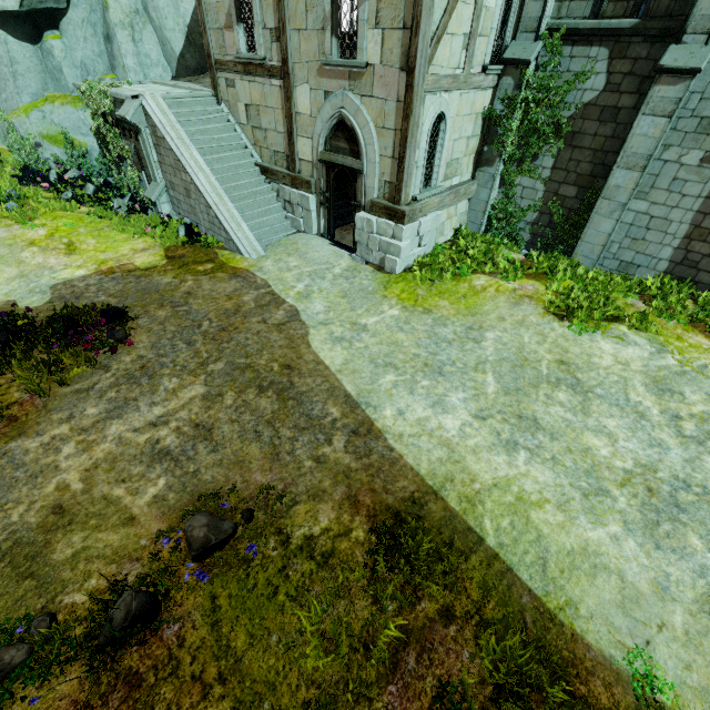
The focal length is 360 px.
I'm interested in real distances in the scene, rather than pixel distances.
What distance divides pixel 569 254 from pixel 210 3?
44.1 ft

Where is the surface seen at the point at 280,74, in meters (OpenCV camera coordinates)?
(-2.16, -8.08, 10.23)

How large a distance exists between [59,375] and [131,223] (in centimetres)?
765

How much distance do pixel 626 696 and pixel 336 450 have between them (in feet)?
14.6

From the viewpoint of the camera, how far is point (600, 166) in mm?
9820

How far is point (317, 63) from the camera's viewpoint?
9.28 metres

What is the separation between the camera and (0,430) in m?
6.08

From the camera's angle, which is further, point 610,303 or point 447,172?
point 447,172

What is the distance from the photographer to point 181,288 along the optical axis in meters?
9.72

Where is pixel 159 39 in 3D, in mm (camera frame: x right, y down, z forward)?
(-8144, -13128, 14766)

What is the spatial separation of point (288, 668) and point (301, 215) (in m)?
11.6

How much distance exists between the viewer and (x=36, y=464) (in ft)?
18.5

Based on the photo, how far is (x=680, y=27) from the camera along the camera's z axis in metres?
7.87

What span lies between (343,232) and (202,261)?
15.5ft

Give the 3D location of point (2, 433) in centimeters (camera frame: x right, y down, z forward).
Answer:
(-600, 133, 605)

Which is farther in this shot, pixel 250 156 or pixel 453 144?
pixel 250 156

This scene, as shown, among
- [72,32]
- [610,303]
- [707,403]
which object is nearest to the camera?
[707,403]

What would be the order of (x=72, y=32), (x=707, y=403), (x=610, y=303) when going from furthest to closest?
(x=72, y=32) > (x=610, y=303) > (x=707, y=403)

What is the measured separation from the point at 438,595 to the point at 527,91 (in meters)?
12.3

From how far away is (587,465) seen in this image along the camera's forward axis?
19.4 feet

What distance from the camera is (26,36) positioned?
48.6 ft

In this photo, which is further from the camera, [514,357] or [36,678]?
[514,357]

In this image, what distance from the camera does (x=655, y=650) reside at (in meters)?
4.08
